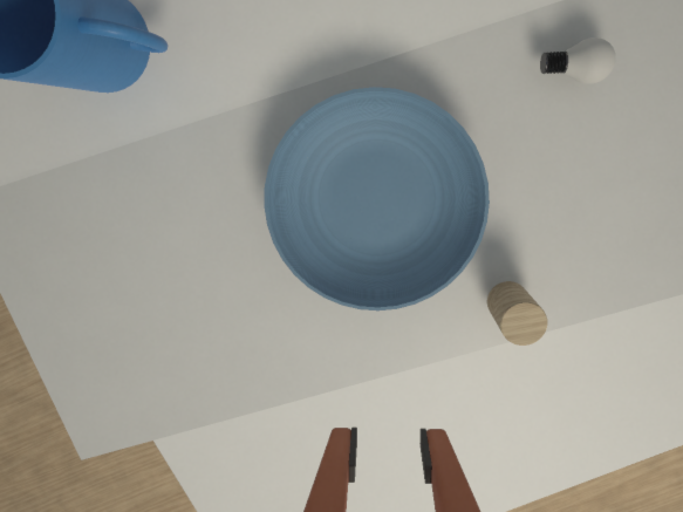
Tell the distance of the fingers tips to the bowl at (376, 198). [mm]
282 millimetres
The mug — how much sideways and how much up or down to line up (mm)?
196 millimetres to the left, then 158 millimetres up
How big is the gap between the gripper tips and the spot at (183, 152) (mm)?
343 millimetres
Would you say the cylinder is left or right of the gripper?
right
need the TCP aimed at the bulb, camera frame up or down?
up
Is the spot at (192, 468) within a radius of 300 millimetres around the gripper fingertips? Write 1 for yes and 0 for no.
0
What is the forward (approach-axis) distance from the jaw tips to the cylinder (mm)?
226 millimetres
